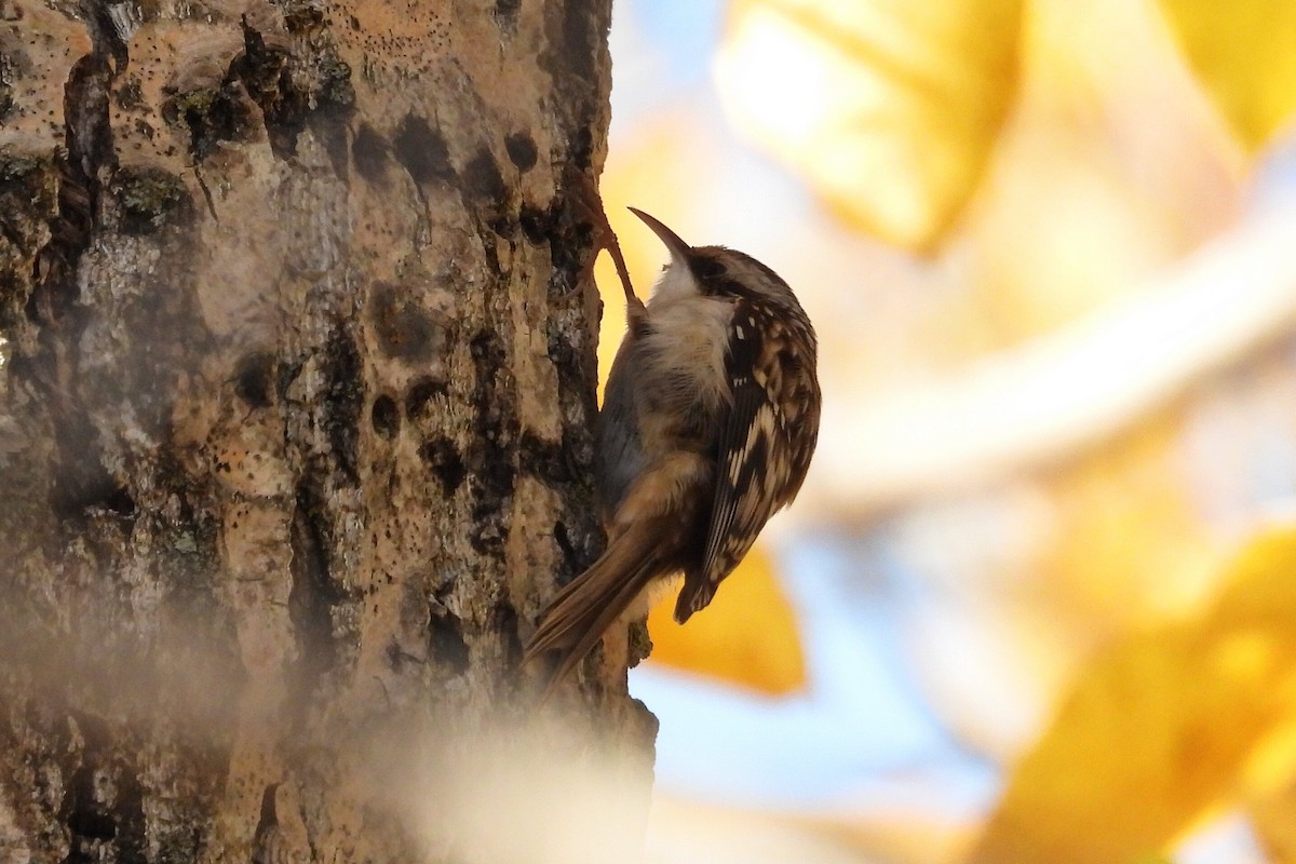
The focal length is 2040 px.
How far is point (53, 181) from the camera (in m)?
0.322
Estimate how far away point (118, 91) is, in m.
0.331
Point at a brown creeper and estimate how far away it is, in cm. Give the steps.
Pixel: (693, 436)
Opposite edges: (550, 686), (756, 261)
Apparent size = √((756 − 550)² + (686 − 261)²) = 472 px
True size ≈ 10.5 cm
Depth = focal length × true size / apparent size = 2040 × 10.5 / 472 = 45.4 cm
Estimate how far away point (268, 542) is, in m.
0.332
